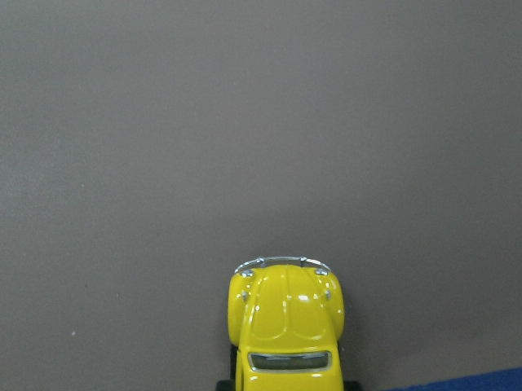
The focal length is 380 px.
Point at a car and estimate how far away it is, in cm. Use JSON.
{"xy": [285, 299], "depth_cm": 13.4}
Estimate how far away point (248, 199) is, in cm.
19.1
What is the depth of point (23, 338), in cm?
16.6
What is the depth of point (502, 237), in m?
0.19
